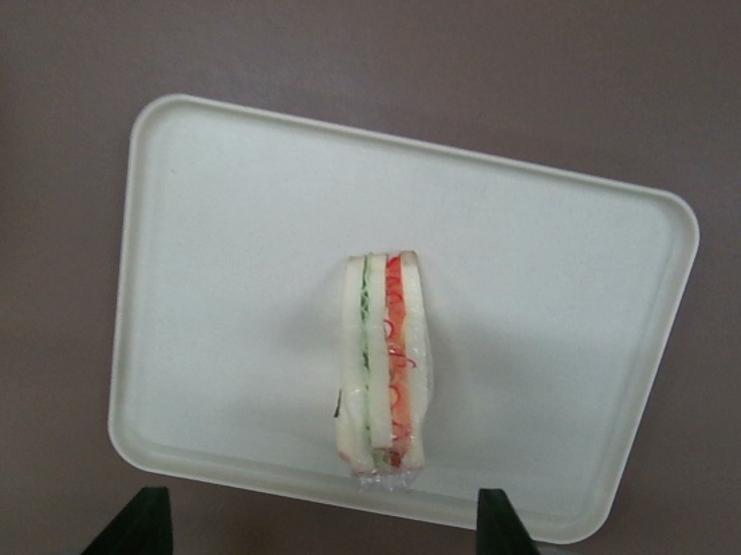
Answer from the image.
In real life, the tray is about 383mm long.
For the tray, the width is 267mm.
From where the picture was taken, the sandwich is about 302mm away.
